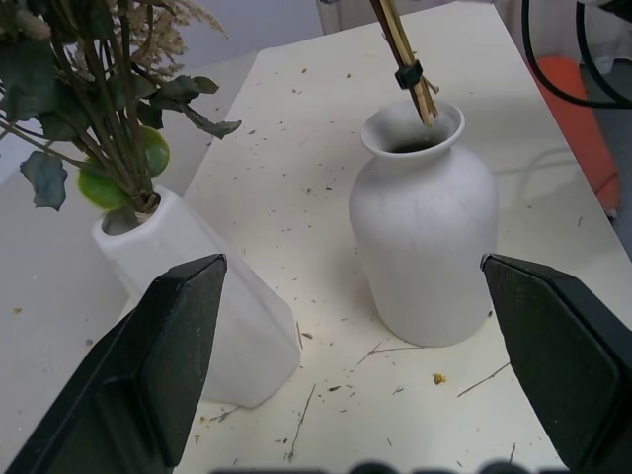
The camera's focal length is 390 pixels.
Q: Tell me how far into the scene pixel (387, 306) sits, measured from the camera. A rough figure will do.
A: Roughly 22 centimetres from the viewpoint.
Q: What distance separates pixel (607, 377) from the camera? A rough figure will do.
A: About 6 centimetres from the camera.
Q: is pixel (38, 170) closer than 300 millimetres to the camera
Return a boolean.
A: true
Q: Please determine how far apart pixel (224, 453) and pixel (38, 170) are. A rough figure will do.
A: Best guess: 18 centimetres.
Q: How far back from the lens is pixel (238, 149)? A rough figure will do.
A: About 47 centimetres.
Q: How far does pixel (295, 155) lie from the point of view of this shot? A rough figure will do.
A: I'd estimate 42 centimetres.
